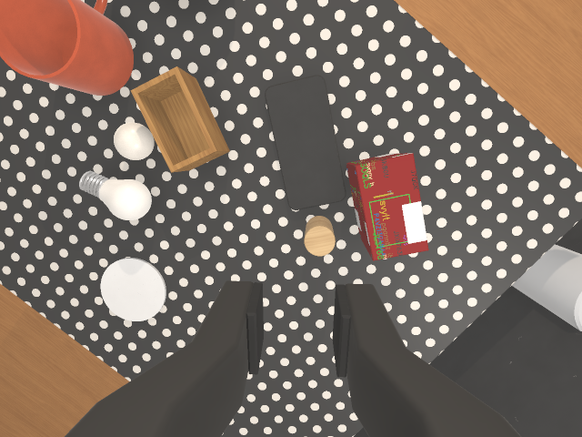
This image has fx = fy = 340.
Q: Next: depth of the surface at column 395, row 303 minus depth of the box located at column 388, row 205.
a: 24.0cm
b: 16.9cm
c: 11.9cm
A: c
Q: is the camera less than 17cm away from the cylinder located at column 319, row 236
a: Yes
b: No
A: b
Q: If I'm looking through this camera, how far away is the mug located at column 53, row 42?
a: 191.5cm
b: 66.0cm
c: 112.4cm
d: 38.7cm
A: d
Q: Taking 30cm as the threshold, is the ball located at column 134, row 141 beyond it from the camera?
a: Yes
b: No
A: a
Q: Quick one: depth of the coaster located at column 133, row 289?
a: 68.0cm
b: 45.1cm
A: b
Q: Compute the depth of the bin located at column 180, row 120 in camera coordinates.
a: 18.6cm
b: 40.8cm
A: b
